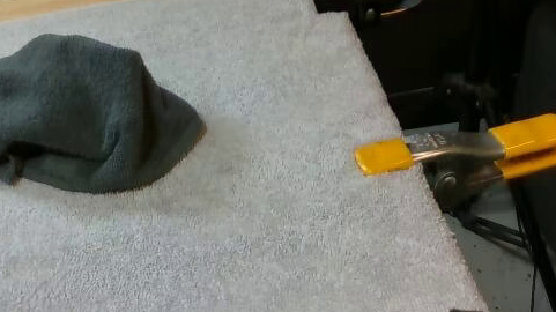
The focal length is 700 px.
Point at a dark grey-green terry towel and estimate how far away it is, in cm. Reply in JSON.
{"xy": [69, 113], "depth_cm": 46.1}
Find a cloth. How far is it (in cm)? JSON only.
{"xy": [257, 301], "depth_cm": 38.8}
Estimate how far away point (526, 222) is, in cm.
100.6
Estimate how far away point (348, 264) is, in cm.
39.9
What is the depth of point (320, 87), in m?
0.507
